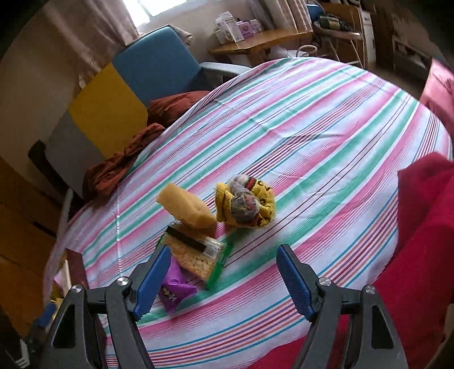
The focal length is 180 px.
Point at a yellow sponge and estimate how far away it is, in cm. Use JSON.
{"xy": [182, 204], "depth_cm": 20.4}
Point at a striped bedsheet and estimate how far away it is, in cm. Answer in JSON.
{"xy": [327, 132], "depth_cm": 23.5}
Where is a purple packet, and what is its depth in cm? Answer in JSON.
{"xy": [175, 288], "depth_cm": 18.1}
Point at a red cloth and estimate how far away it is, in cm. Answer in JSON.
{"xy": [164, 110], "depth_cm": 56.5}
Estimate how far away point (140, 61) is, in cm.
62.6
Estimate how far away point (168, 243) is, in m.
0.231
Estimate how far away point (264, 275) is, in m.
0.176
